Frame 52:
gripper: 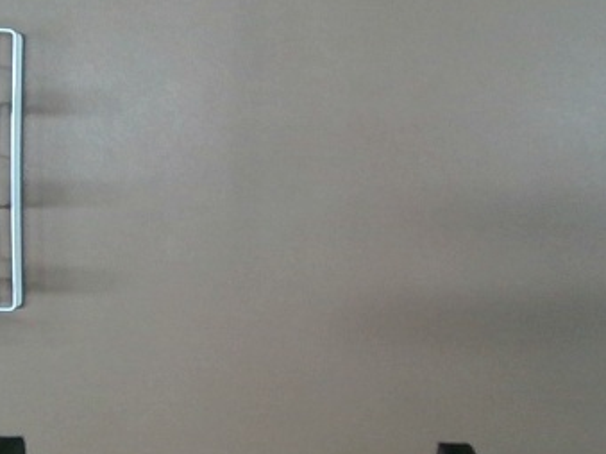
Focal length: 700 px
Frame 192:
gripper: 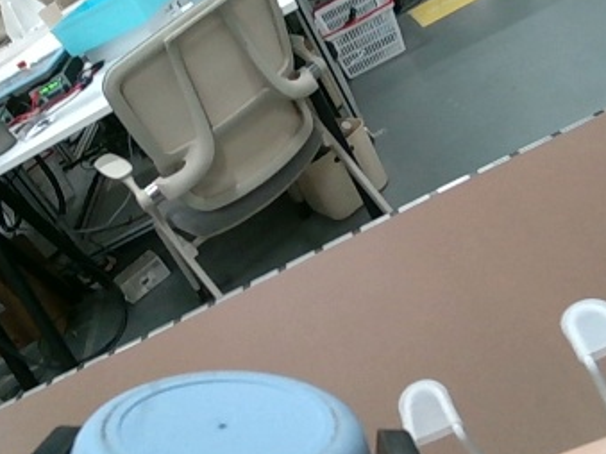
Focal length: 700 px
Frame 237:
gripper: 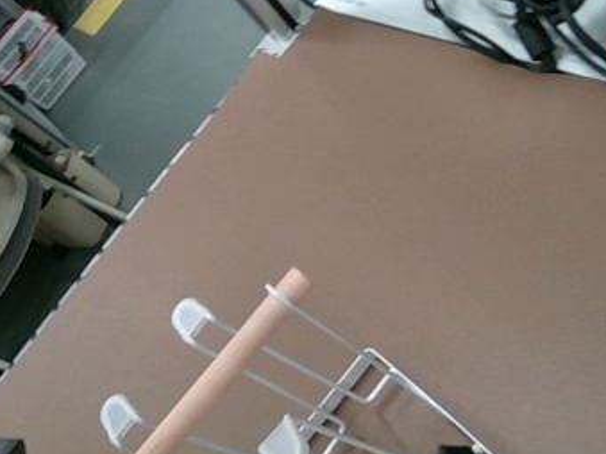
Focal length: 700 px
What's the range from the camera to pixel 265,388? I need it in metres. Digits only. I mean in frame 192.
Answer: 0.145
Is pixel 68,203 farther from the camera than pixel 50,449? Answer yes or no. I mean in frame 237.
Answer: yes
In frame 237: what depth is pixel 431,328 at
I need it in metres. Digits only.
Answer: 0.469
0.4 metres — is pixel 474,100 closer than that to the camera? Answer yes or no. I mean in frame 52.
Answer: no
